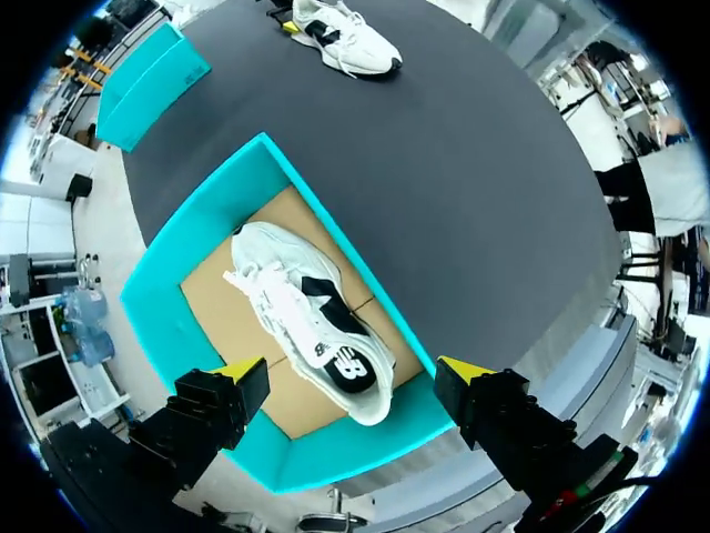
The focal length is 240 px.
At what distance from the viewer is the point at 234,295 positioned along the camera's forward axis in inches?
13.28

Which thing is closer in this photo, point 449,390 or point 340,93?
point 449,390

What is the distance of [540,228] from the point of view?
0.33m

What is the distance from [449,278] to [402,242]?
0.09m

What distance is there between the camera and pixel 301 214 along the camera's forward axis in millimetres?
329

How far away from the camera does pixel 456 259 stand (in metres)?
0.34

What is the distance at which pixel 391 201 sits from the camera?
33.3 cm

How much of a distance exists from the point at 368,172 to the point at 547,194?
363mm

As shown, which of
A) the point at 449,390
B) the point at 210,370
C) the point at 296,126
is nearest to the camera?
the point at 449,390

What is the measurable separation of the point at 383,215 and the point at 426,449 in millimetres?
450

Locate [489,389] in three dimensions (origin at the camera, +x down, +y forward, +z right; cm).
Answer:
(4.4, 7.0, 5.2)

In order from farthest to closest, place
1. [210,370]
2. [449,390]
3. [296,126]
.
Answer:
[296,126] > [210,370] > [449,390]

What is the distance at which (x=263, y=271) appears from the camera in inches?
9.87

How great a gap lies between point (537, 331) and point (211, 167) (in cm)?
68.1

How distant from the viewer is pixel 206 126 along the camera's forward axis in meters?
0.33

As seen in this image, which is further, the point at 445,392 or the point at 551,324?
the point at 551,324

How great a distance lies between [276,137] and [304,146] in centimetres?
5.5

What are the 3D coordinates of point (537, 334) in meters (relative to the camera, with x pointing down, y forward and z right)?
(0.122, 0.341, 0.359)

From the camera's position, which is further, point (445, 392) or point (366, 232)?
point (366, 232)

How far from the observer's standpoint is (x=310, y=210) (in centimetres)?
32.8

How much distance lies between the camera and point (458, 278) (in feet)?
1.11

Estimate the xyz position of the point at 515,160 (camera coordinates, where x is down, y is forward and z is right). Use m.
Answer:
(-0.209, 0.326, 0.304)

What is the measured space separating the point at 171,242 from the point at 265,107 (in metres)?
0.29
